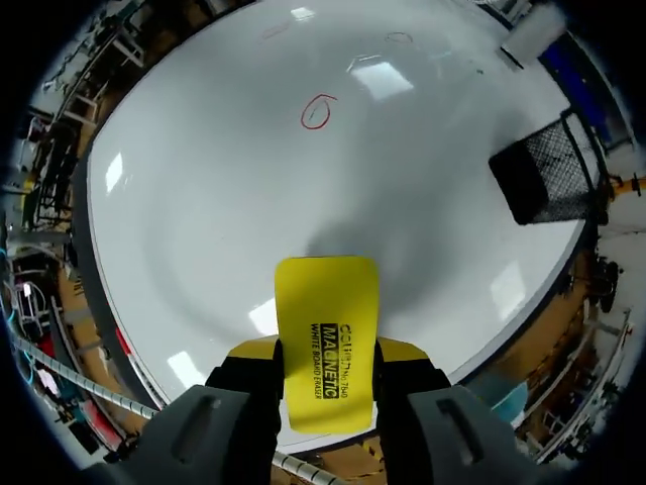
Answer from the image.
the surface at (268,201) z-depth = 0.152 m
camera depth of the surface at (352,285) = 0.092 m
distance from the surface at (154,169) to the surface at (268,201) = 0.148 m
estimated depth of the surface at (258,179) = 0.152 m
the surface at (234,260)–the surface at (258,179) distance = 0.065 m
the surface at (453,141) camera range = 0.143 m
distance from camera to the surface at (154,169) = 0.158 m
